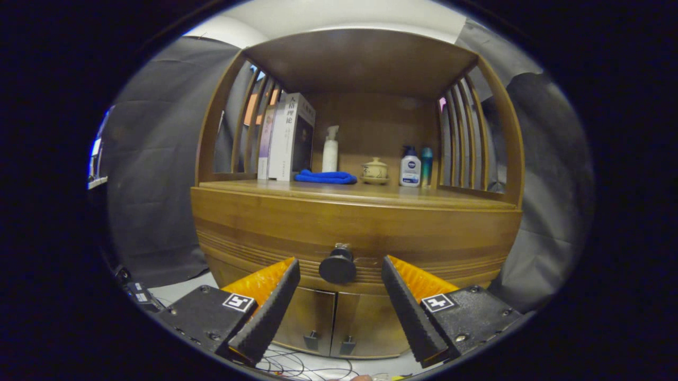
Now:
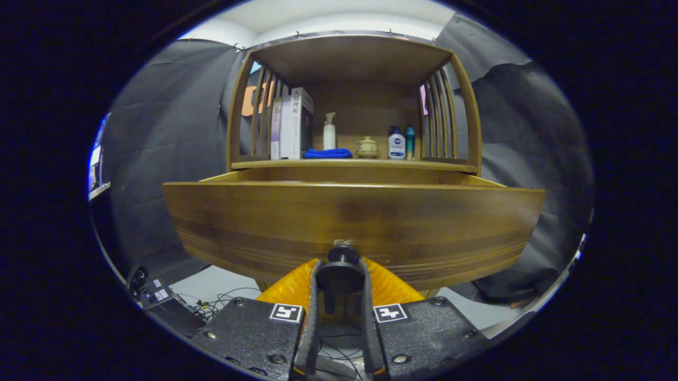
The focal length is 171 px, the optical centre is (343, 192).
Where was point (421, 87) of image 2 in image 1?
[442, 98]
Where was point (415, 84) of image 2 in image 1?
[434, 95]
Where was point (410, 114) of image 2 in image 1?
[427, 131]
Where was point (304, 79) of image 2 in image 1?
[306, 85]
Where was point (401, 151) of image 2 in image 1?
[416, 177]
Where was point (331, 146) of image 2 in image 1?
[332, 167]
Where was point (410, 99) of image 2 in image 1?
[428, 113]
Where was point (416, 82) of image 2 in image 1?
[435, 92]
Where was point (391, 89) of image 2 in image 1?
[406, 101]
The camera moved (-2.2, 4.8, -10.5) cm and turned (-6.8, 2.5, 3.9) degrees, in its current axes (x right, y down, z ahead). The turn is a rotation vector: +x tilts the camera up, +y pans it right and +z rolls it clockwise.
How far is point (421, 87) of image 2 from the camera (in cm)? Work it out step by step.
In image 1: (442, 98)
Lens distortion: too large to triangulate
Estimated depth ~ 48.4 cm
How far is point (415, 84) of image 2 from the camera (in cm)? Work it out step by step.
In image 1: (434, 95)
Lens distortion: too large to triangulate
Estimated depth ~ 49.7 cm
